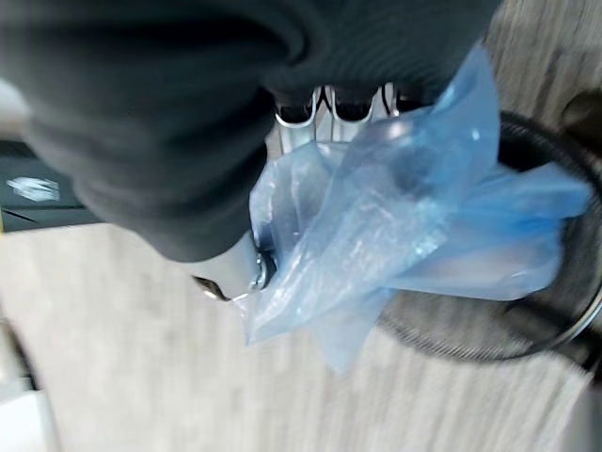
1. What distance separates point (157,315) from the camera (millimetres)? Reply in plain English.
The depth at point (157,315) is 1048 millimetres.
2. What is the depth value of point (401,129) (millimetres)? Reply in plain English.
The depth at point (401,129) is 104 millimetres.
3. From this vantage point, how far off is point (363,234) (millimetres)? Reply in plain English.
Measured from the camera, point (363,234) is 116 millimetres away.
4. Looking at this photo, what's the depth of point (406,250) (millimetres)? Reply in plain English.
The camera sees point (406,250) at a depth of 115 millimetres.
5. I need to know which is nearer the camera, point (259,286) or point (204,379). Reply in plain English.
In the depth comparison of point (259,286) and point (204,379), the closer one is point (259,286).
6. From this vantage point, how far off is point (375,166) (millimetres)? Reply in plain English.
From the look of it, point (375,166) is 112 millimetres from the camera.
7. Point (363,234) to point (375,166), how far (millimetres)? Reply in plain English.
Measured point to point, point (363,234) and point (375,166) are 27 millimetres apart.
